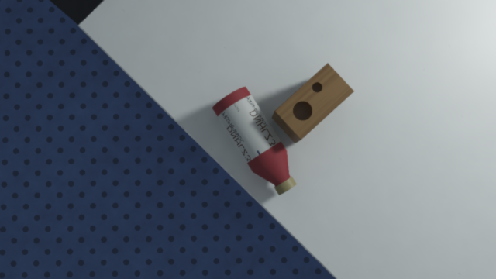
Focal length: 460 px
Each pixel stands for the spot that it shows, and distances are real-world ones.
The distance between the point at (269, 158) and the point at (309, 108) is 87 mm.
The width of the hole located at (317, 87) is 14 mm.
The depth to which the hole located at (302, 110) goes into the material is 19 mm.
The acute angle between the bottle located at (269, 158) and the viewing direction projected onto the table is 30 degrees.
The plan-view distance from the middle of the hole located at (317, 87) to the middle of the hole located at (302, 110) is 37 mm.
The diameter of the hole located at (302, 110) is 26 mm.
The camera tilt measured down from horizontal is 86 degrees.
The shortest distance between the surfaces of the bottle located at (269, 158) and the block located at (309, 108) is 10 mm.
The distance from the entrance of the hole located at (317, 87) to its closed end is 12 mm.
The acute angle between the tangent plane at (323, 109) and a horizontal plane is 0 degrees.
